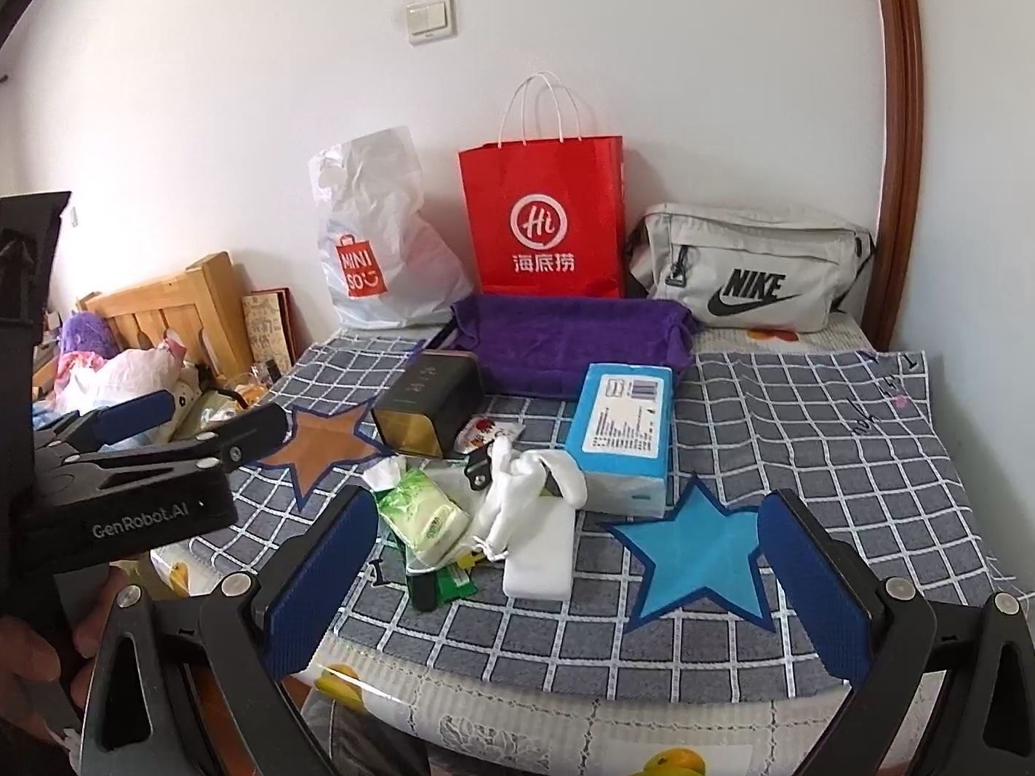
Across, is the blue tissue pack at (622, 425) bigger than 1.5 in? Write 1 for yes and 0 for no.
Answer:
1
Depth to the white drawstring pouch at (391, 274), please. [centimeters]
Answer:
I'd say 63.2 cm.
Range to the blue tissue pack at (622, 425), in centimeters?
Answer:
The blue tissue pack at (622, 425) sits about 39.6 cm away.
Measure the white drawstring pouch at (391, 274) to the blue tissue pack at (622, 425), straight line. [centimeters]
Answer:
They're about 43.6 cm apart.
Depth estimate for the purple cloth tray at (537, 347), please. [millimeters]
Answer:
629 mm, roughly.
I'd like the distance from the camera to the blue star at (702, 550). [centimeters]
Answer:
It's about 33.3 cm away.
